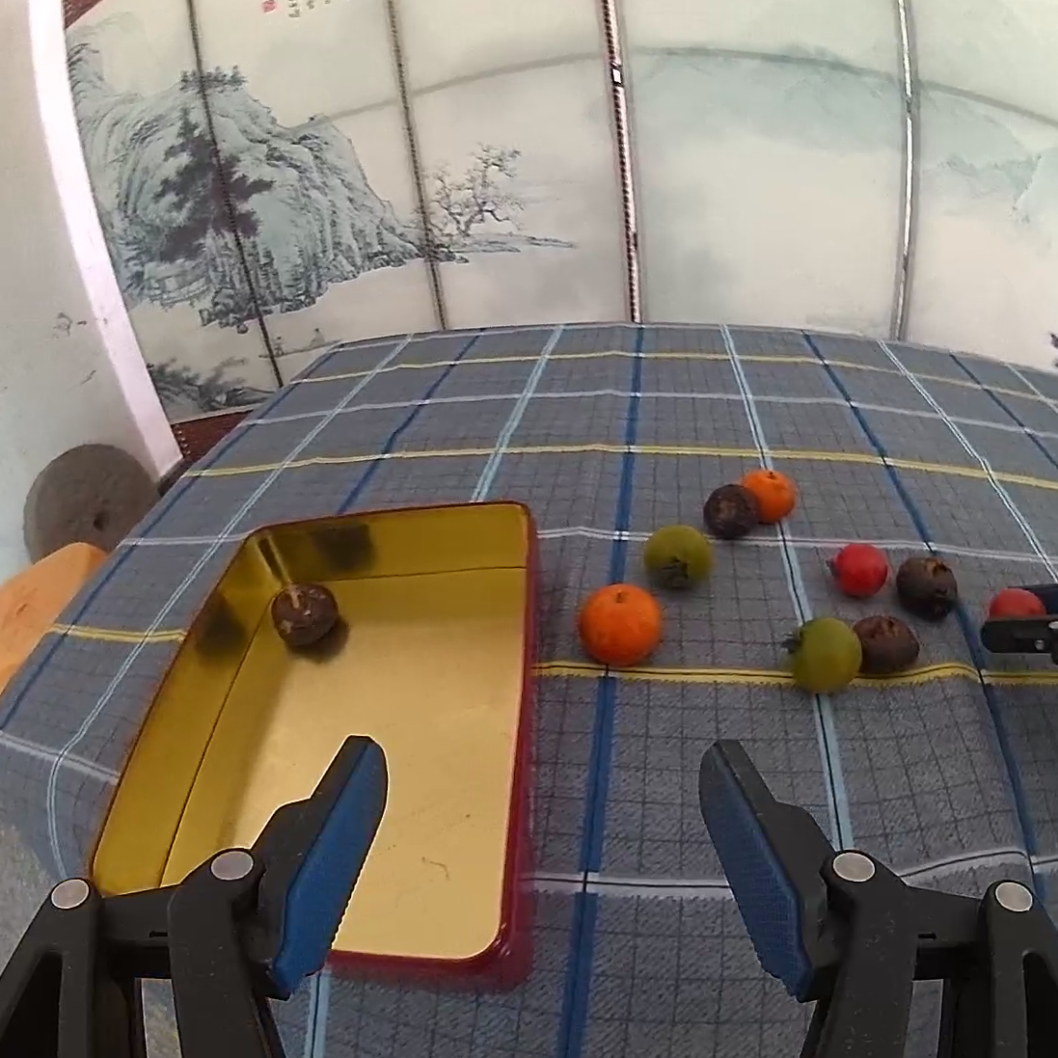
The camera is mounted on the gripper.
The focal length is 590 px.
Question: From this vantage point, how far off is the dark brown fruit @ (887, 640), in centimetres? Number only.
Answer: 25

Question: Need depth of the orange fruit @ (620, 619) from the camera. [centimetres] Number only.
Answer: 27

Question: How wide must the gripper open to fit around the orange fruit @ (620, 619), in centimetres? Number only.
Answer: 4

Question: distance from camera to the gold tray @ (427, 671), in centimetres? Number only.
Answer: 30

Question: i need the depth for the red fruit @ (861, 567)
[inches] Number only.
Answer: 11

